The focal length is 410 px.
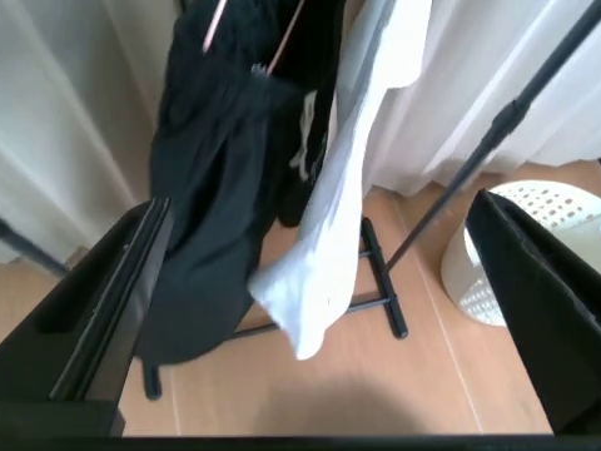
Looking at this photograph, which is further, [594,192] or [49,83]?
[594,192]

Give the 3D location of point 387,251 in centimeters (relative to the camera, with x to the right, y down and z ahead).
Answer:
(28.9, 8.6, 139.0)

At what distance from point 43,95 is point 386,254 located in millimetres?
1066

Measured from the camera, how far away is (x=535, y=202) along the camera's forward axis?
1205mm

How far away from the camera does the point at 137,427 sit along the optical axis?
110.3 centimetres

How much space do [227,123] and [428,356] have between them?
1.133 meters

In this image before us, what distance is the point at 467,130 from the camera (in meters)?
1.093

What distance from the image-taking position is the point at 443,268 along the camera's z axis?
130.7 centimetres

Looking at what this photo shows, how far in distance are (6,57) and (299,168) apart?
0.412m

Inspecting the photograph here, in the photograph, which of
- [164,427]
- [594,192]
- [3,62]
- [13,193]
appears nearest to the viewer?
[3,62]

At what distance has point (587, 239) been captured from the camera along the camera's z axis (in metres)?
1.151

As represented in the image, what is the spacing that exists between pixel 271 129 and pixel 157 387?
103.4cm

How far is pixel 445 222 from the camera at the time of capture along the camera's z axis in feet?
4.740

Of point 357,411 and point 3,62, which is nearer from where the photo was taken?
point 3,62

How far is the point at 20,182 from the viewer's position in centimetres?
80.0

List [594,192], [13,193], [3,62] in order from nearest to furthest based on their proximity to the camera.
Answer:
[3,62]
[13,193]
[594,192]

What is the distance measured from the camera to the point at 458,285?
1186mm

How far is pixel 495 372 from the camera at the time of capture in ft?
4.011

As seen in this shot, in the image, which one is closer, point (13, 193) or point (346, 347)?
point (13, 193)

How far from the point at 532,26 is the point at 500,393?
970 millimetres

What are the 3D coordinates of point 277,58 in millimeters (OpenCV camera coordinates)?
(-24, -164, 399)

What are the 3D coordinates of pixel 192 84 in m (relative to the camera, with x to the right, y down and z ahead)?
(-0.073, -0.094, 0.270)

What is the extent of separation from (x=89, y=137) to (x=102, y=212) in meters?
0.318
